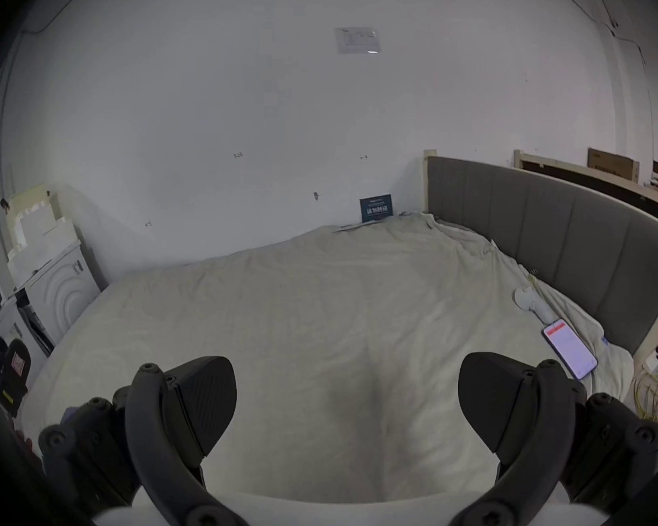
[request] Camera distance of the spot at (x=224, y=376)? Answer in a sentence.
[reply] Relative to the camera, the spot at (x=224, y=376) sits at a depth of 8.9 centimetres.
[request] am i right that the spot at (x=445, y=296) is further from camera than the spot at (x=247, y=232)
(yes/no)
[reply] No.
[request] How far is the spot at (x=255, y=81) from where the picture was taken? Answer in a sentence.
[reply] The distance between the camera and the spot at (x=255, y=81) comes out to 81.6 centimetres.
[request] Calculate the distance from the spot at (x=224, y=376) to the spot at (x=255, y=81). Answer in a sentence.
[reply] A string stretched from the spot at (x=224, y=376) to the spot at (x=255, y=81) would measure 119.3 centimetres.
